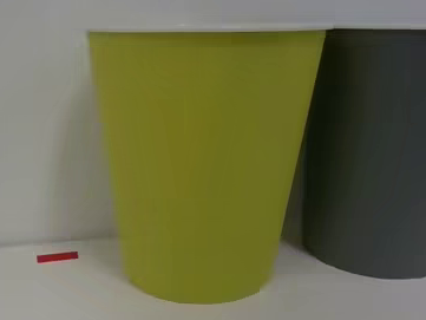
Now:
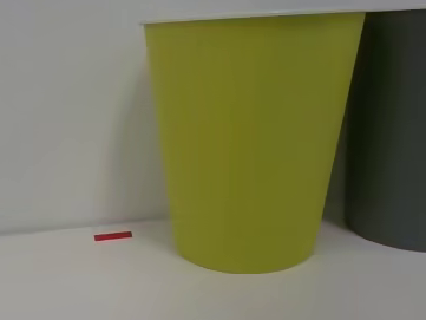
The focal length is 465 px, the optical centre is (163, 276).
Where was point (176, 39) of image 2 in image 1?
[123, 50]
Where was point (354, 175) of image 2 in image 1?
[312, 198]
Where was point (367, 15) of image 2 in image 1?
[327, 35]
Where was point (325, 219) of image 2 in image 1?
[282, 242]
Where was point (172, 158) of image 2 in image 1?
[120, 179]
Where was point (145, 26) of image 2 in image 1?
[90, 35]
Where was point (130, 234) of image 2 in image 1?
[76, 255]
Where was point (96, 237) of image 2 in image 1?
[38, 258]
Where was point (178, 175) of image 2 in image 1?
[127, 197]
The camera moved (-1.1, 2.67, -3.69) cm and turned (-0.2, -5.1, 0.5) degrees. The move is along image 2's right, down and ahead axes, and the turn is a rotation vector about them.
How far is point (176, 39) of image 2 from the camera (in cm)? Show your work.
Match in image 1: (123, 50)
Lens distortion: small
Without the rotation = (123, 50) rotated by (0.2, 5.1, -0.5) degrees = (162, 49)
Parallax in x = 162 − 176 = -14 px
Pixels from centre = 162 − 163 = -1 px
Depth = (focal length × move right − pixels from centre × move ahead) ÷ parallax = (465 × (-1.1) − (-1) × (-3.69)) ÷ (-14) = (-511.5 − 3.69) ÷ (-14) = -515.19 ÷ (-14) = 36.8 cm
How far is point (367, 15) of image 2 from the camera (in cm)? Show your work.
Match in image 1: (327, 35)
Lens distortion: small
Without the rotation = (327, 35) rotated by (0.2, 5.1, -0.5) degrees = (373, 22)
Parallax in y = 22 − 15 = 7 px, too small to triangulate
Depth ≈ 42.3 cm
